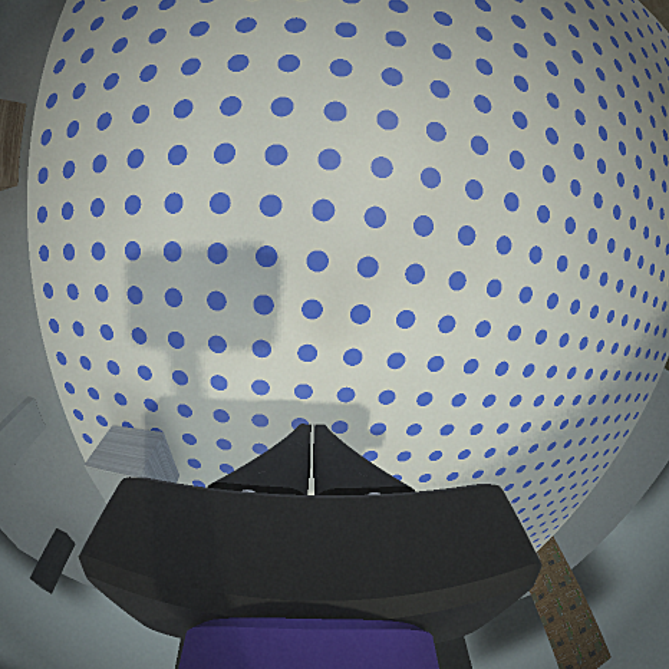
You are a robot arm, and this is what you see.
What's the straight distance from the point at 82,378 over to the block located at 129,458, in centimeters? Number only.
6.5
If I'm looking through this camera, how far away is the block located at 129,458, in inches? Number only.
5.8
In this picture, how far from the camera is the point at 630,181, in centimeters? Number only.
12.7
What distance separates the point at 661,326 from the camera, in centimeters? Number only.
17.6
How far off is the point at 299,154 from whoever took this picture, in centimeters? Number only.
12.2
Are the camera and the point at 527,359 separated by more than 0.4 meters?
no
